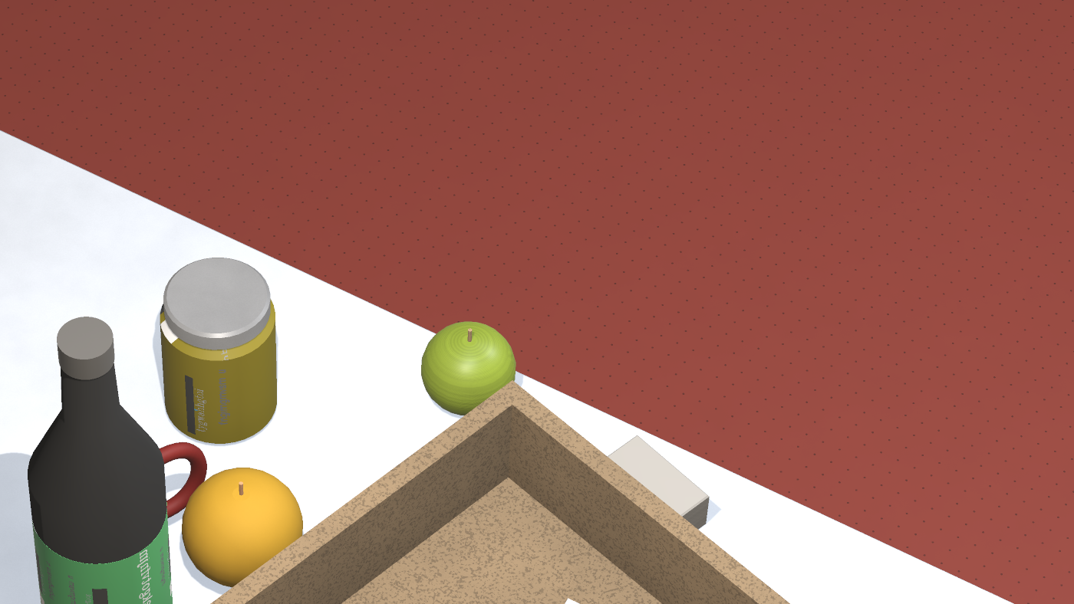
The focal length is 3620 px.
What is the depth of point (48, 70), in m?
3.308
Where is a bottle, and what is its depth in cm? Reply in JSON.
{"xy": [97, 487], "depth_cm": 198.3}
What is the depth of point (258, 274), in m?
2.221
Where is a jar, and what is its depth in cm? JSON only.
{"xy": [219, 350], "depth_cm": 220.1}
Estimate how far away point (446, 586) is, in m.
2.201
